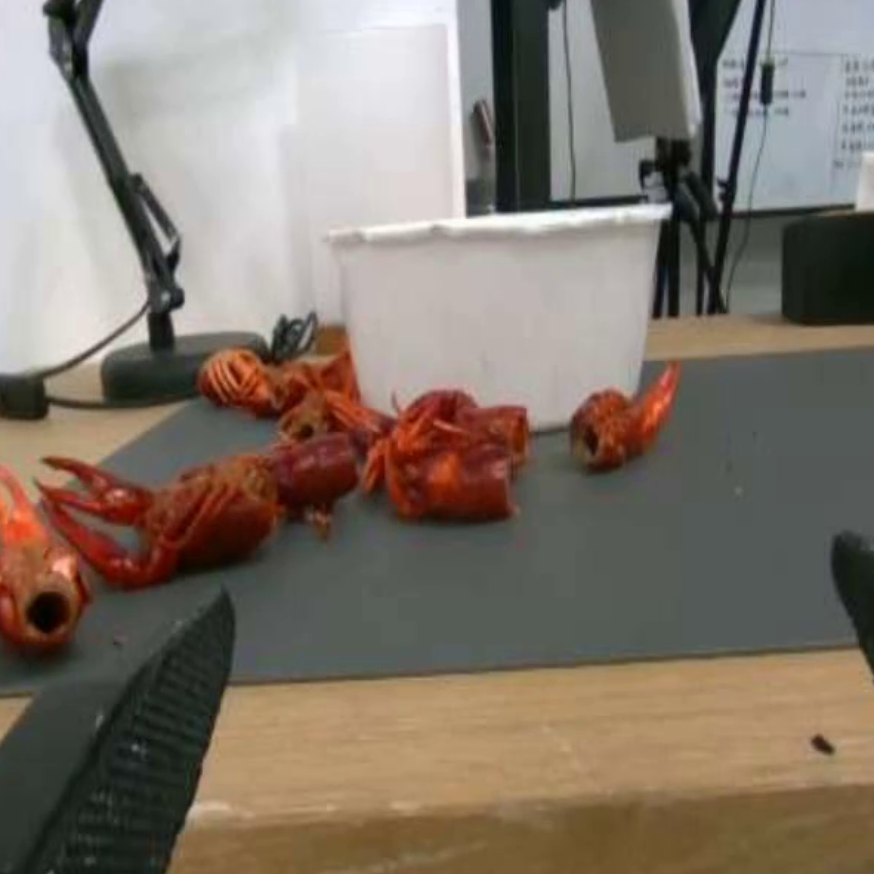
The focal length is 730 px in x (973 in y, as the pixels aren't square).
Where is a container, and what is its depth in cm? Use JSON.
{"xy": [510, 309], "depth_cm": 38.4}
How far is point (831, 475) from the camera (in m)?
0.327
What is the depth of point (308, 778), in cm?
17.8
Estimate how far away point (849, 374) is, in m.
0.493
